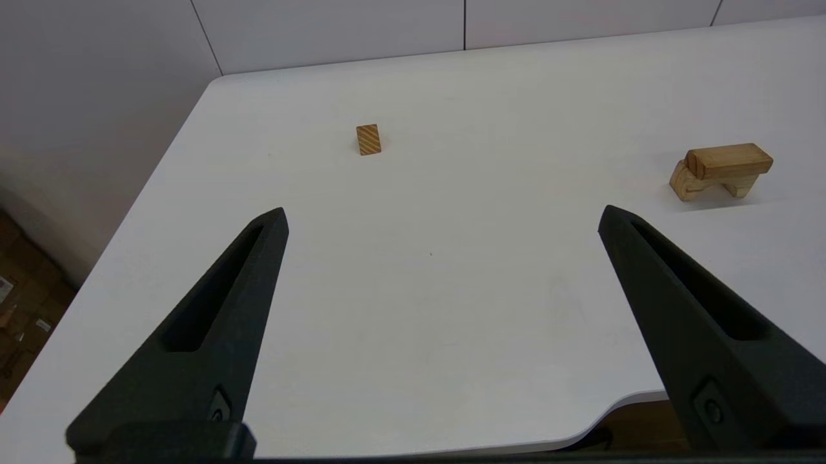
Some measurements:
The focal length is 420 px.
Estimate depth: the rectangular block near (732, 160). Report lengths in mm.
366 mm
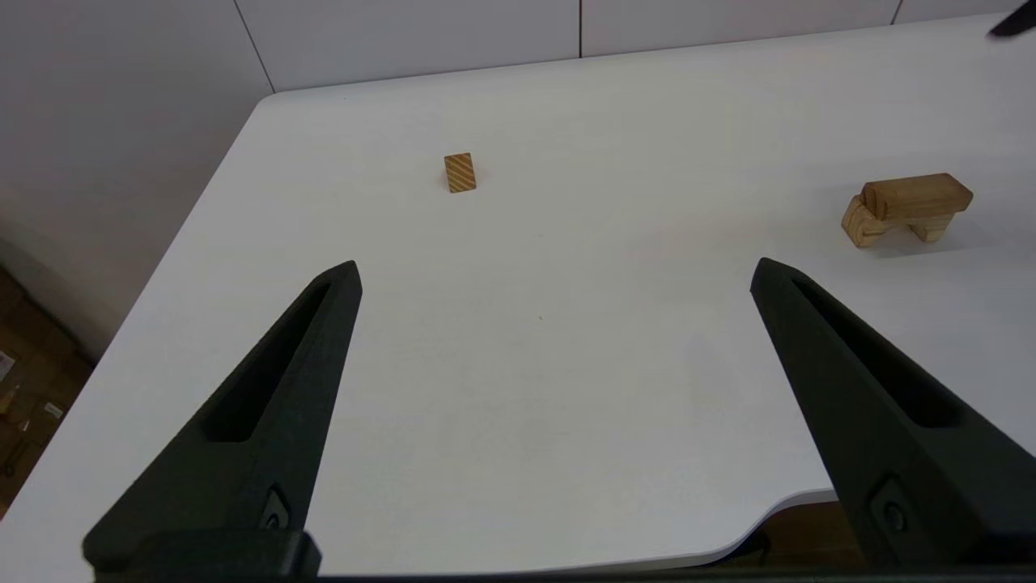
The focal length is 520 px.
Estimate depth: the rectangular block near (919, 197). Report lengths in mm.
363 mm
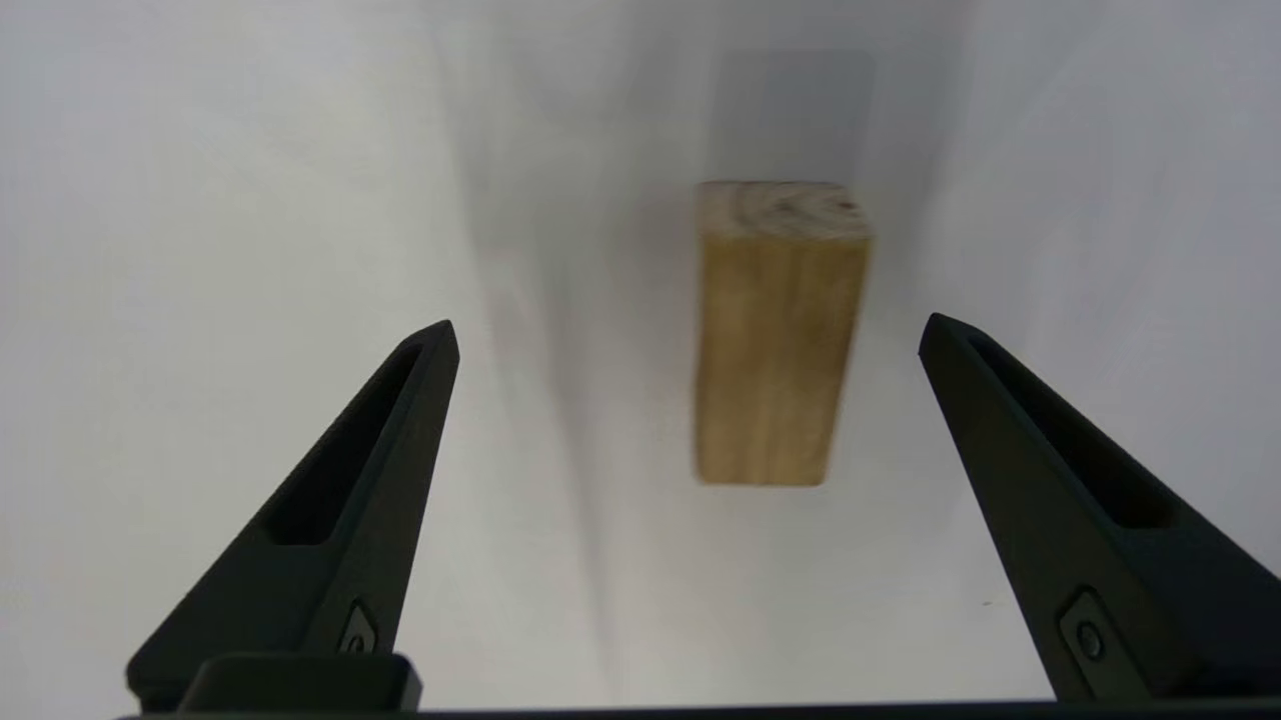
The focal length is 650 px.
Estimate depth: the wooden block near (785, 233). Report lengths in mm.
108 mm
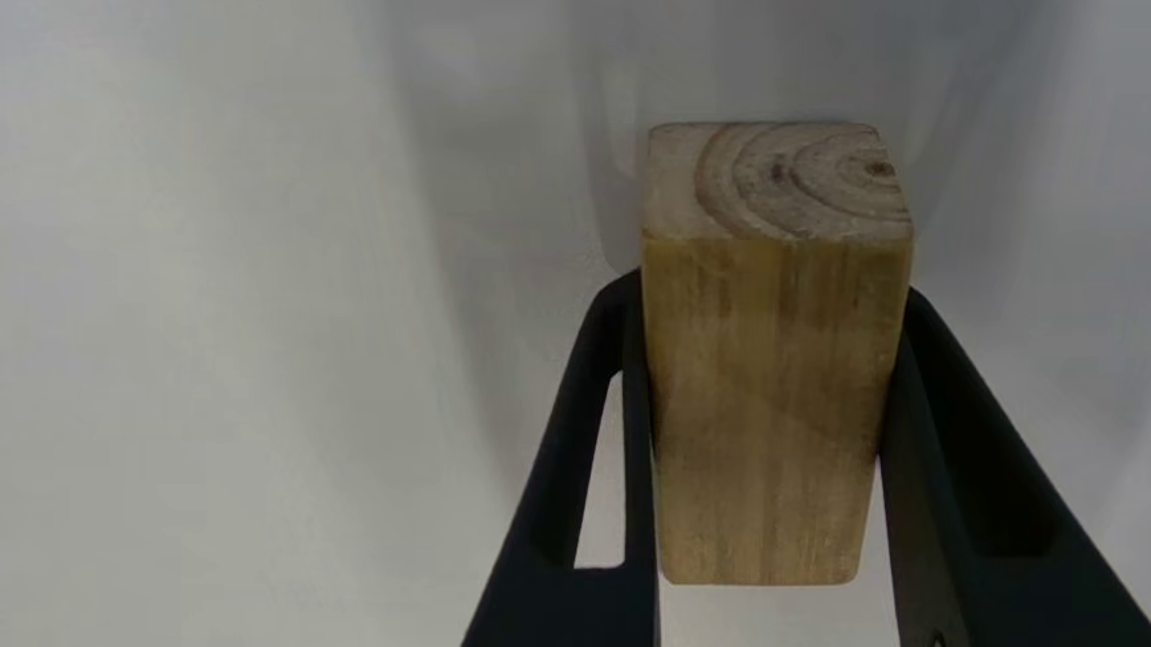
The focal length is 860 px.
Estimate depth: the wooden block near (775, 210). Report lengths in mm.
90 mm
